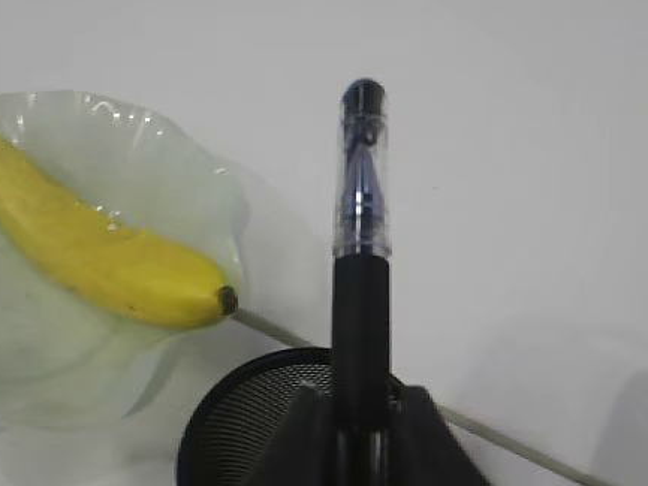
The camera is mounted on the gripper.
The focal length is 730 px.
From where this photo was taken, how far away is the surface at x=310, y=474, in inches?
3 in

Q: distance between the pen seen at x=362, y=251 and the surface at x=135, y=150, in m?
0.33 m

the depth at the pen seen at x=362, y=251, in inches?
5 in

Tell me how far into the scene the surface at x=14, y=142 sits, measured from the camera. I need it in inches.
16 in

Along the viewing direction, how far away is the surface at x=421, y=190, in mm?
469 mm

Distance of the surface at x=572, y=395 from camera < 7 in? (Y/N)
N

